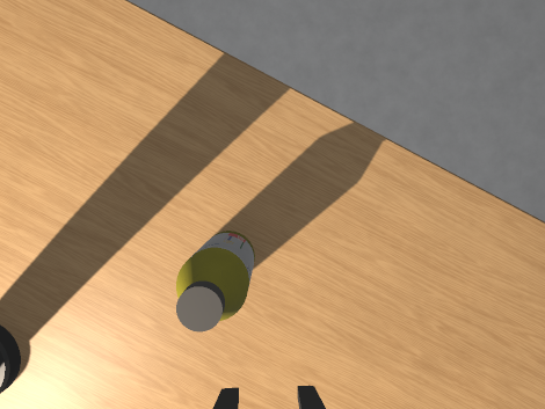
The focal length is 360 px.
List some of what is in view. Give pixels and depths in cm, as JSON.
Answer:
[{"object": "bottle", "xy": [215, 280], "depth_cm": 25.0}]

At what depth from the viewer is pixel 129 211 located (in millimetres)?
386

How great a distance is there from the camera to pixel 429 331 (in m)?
0.395

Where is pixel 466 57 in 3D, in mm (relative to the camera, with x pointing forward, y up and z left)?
(1193, 480, -633)

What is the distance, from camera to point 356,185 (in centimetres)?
38.4

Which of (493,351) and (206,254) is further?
(493,351)

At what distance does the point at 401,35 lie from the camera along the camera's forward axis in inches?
46.78

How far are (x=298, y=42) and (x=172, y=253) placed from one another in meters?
1.011

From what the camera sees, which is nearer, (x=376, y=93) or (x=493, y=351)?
(x=493, y=351)

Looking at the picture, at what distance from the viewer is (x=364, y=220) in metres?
0.387

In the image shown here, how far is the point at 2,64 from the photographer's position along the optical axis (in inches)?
14.76

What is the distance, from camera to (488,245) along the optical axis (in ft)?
1.274

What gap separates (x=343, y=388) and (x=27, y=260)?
376mm

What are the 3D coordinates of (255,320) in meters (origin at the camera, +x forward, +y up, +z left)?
(0.394, -0.127, 0.018)

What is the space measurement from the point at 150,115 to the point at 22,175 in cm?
15.4

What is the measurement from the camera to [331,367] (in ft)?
1.306

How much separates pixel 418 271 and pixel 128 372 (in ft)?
1.107

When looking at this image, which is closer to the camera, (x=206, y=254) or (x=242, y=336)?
(x=206, y=254)
